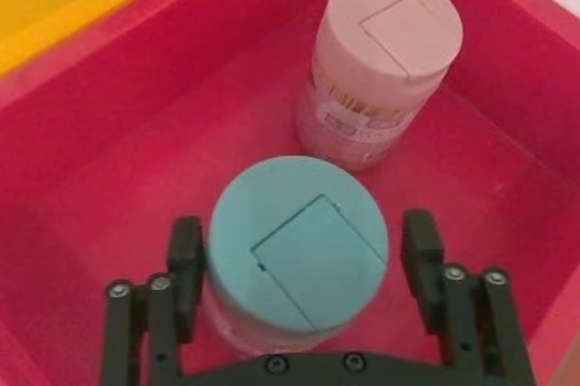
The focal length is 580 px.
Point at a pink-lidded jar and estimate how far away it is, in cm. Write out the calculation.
Location: (389, 37)
Opposite edges: (315, 50), (434, 89)
Size in pixels = sqrt((434 - 315)^2 + (89 - 50)^2) = 125 px
Physical size ≈ 4.4 cm
Depth = focal length * physical size / size in pixels = 580 * 4.4 / 125 = 20.4 cm
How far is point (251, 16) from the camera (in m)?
0.260
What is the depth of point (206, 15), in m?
0.231
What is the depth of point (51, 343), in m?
0.207
